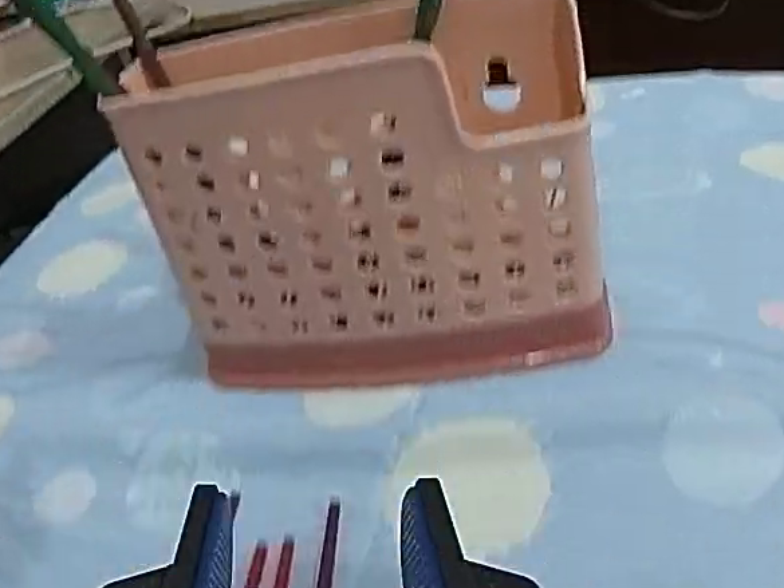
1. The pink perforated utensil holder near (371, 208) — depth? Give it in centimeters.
Roughly 31.2 cm.
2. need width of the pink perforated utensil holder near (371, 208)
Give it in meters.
About 0.178 m across.
